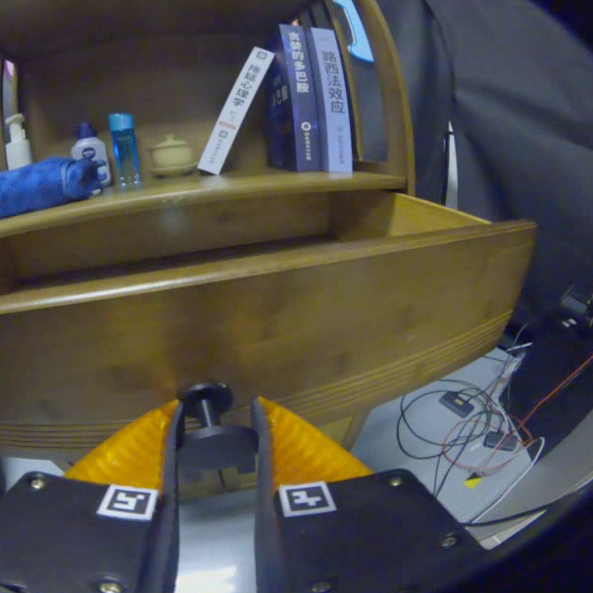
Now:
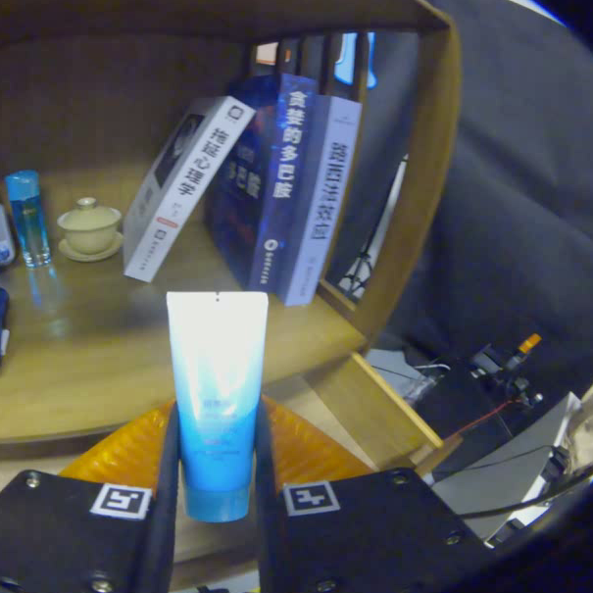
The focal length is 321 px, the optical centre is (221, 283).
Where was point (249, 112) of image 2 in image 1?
[271, 54]
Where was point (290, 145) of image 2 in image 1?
[298, 61]
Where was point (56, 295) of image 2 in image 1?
[143, 184]
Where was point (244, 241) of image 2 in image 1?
[289, 136]
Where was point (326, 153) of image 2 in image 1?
[320, 57]
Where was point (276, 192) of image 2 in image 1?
[298, 89]
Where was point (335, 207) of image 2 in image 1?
[341, 90]
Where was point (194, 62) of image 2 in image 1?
[237, 48]
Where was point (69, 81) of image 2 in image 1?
[150, 65]
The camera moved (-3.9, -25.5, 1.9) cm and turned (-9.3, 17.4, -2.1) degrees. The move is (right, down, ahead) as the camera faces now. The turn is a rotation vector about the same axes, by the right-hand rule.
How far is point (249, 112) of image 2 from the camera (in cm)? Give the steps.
Match in image 1: (271, 54)
Lens distortion: too large to triangulate
Depth ≈ 28.8 cm
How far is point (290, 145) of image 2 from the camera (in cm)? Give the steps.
Match in image 1: (298, 61)
Lens distortion: too large to triangulate
Depth ≈ 27.1 cm
